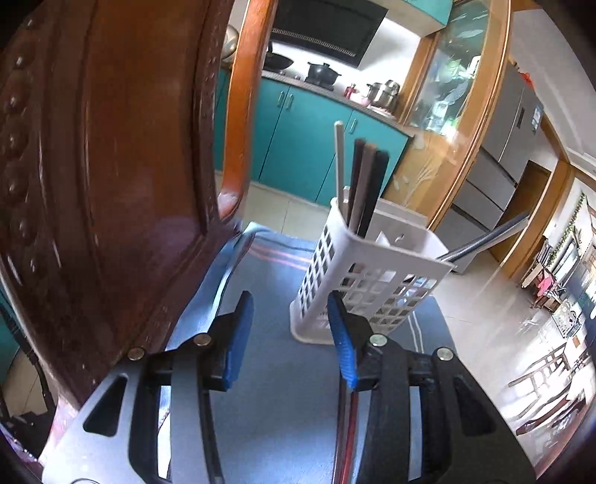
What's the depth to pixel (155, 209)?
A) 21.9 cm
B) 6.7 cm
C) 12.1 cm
C)
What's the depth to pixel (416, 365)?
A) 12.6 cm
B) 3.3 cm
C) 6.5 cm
C)
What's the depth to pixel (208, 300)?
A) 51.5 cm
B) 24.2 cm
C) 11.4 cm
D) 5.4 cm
B)
